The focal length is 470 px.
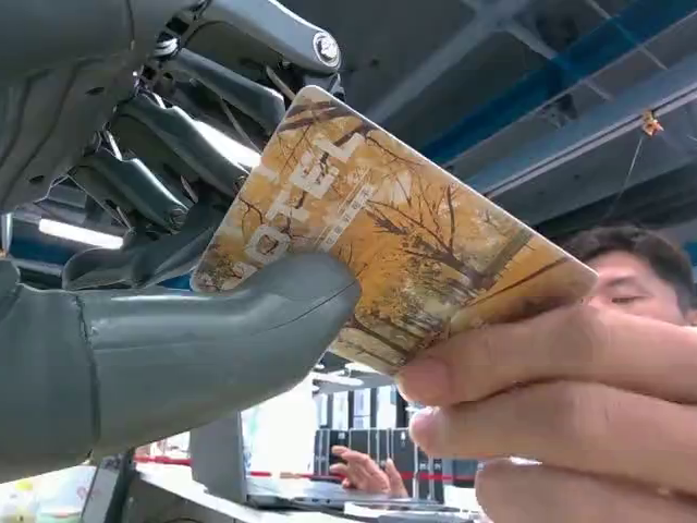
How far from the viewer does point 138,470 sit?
3.262ft

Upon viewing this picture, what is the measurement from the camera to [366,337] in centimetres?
13.4

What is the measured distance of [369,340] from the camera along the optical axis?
134 millimetres

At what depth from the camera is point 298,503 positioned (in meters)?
0.474

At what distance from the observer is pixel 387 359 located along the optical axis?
0.443 feet

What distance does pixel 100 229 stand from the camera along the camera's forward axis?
3215 mm

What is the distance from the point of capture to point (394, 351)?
0.135 m
